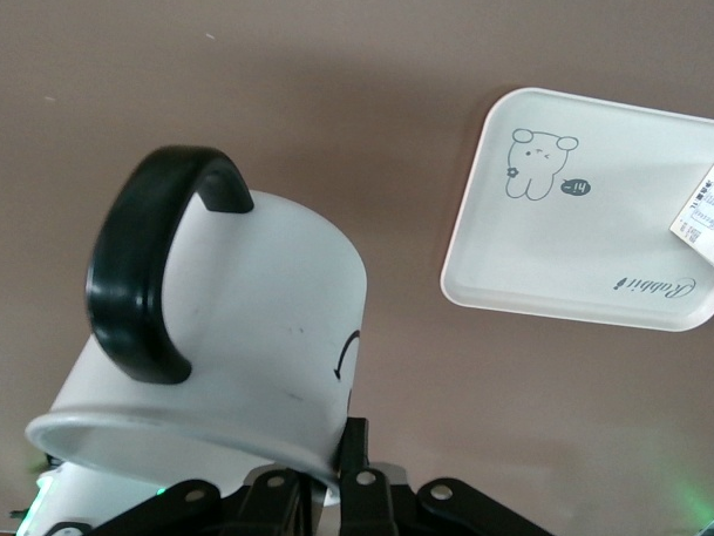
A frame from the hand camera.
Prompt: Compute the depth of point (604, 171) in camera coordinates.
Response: 16.0 inches

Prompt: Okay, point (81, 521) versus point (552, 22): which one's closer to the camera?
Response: Point (552, 22)

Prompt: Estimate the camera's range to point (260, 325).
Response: 5.2 inches

